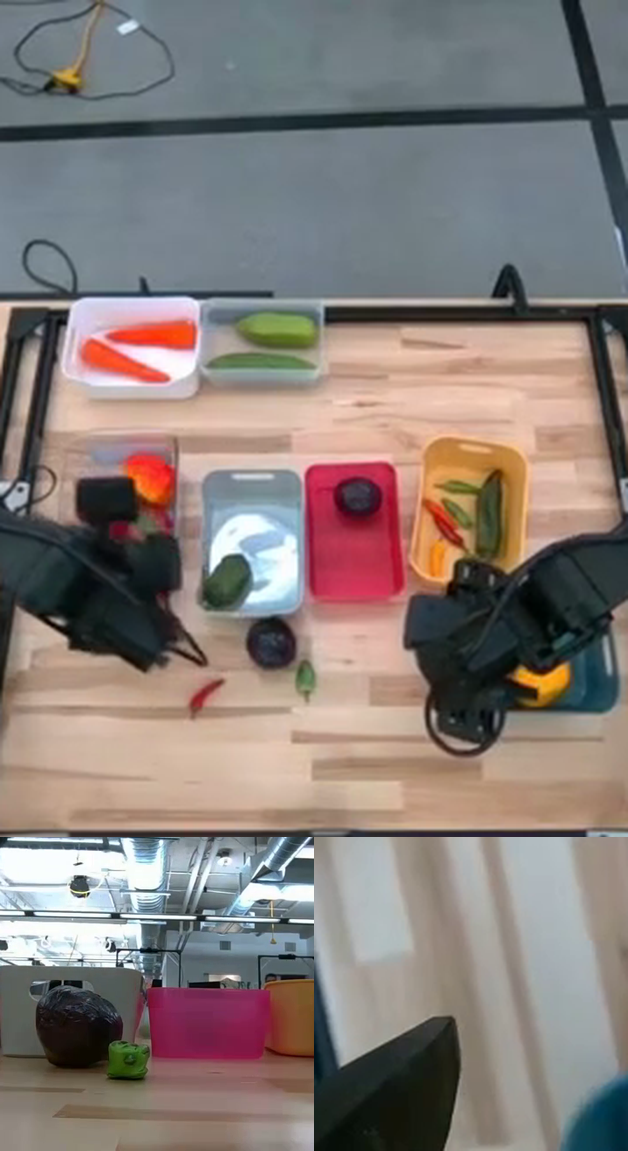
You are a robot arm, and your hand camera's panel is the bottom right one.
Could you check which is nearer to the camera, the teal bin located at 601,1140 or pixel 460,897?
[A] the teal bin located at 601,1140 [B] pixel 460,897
A

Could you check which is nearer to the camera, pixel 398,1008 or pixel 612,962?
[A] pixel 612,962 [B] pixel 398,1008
A

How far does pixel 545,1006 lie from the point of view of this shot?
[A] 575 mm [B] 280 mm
B

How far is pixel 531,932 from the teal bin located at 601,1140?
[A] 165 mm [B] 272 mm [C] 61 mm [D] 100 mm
D

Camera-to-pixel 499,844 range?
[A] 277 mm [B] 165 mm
A

